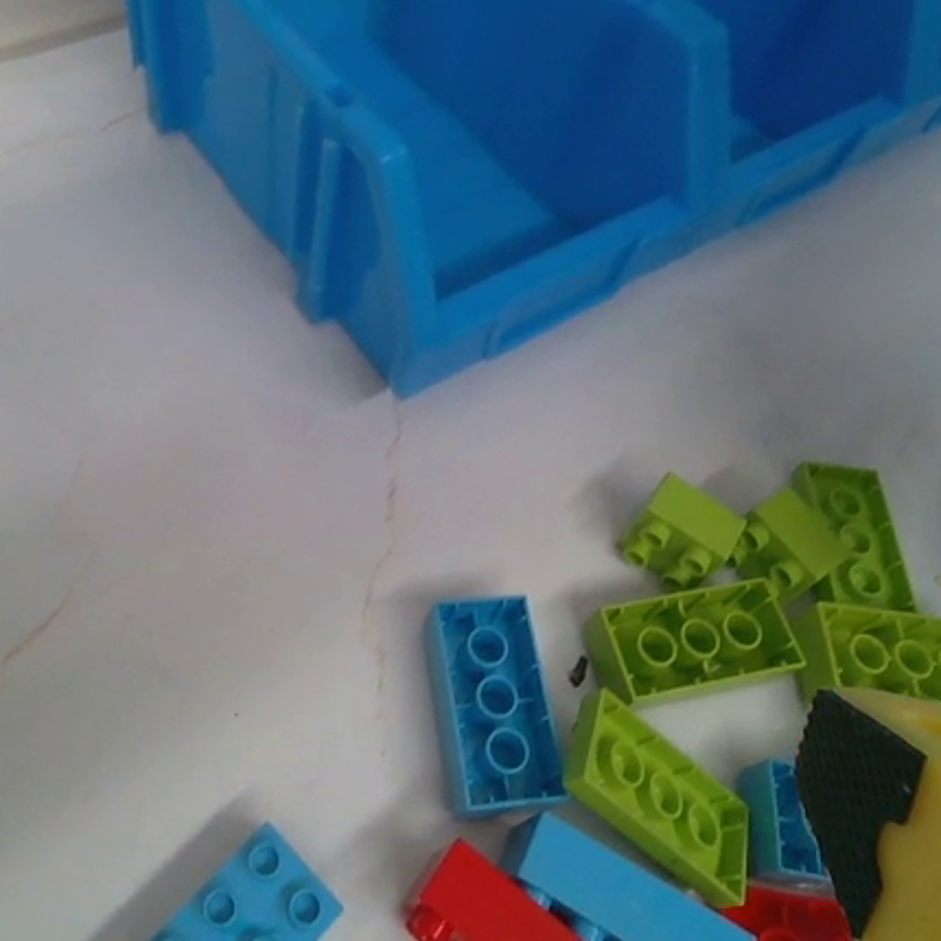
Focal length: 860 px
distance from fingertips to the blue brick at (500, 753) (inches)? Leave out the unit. 7.3
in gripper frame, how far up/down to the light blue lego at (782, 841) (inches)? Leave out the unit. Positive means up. -5.9
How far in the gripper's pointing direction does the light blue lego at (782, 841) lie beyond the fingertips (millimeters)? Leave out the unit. 104
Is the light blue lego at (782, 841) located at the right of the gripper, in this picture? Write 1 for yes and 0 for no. 1
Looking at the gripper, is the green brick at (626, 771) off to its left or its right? right
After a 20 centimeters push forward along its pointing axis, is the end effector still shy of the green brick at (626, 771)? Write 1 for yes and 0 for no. 0
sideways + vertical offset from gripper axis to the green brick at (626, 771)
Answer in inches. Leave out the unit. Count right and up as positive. [3.1, -5.3]
